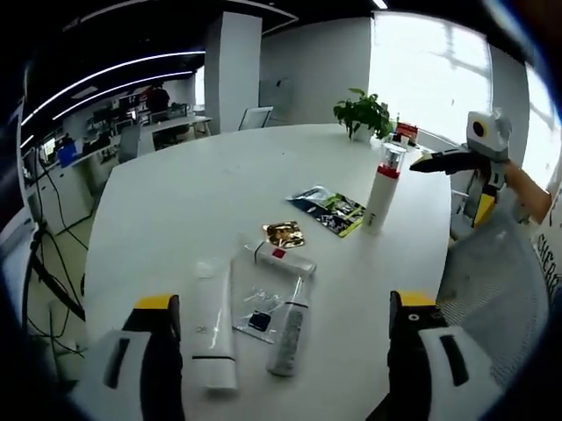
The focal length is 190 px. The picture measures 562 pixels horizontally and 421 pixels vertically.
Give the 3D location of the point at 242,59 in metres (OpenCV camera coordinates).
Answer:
(-0.655, -2.343, 2.117)

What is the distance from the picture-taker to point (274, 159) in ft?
2.065

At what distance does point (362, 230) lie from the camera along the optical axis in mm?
332

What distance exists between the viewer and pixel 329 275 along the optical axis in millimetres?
246

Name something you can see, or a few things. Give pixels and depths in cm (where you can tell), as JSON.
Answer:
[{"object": "grey tube", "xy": [288, 329], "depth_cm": 15.5}, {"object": "gold sachet", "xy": [284, 233], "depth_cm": 31.7}, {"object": "clear packet", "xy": [257, 311]}, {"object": "small white tube", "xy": [283, 259], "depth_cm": 23.5}, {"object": "dark printed pouch", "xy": [329, 208], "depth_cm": 38.2}, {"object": "bottle", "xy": [382, 189], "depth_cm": 27.4}]

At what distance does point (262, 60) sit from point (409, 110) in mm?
3025

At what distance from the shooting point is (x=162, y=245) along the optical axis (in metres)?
0.271

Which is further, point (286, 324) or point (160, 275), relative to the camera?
point (160, 275)

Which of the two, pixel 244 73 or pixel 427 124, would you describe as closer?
pixel 427 124

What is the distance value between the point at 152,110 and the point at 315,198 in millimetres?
4233

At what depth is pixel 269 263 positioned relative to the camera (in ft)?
0.788

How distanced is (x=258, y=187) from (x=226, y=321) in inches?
13.23

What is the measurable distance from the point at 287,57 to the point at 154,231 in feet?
12.018

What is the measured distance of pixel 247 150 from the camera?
0.720 meters

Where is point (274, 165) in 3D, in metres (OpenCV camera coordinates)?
(-0.034, -0.142, 0.581)

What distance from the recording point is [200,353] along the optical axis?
123mm

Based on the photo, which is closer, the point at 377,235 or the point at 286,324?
the point at 286,324

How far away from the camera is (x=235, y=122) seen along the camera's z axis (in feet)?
8.747
